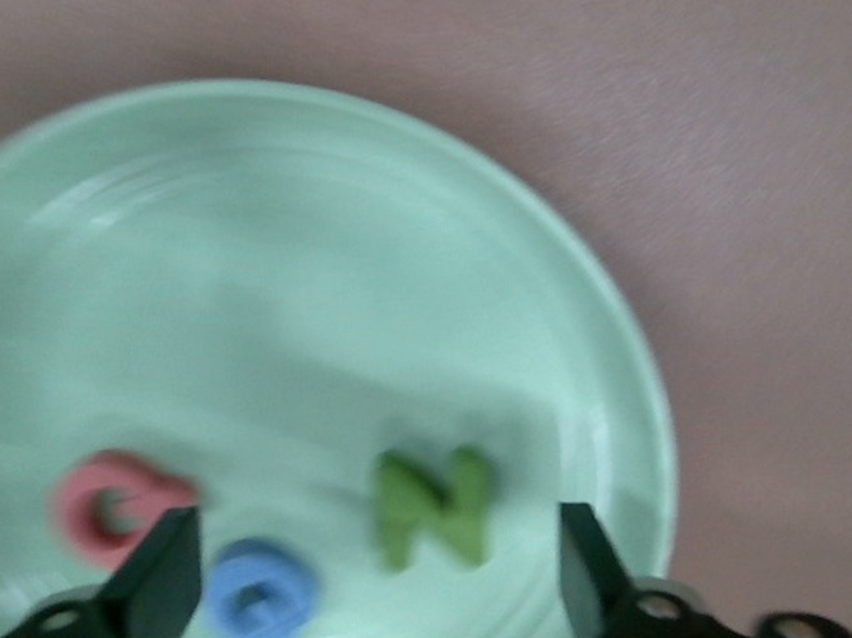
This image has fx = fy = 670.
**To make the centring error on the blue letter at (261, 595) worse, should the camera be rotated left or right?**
right

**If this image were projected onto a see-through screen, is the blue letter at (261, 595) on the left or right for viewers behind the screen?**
right

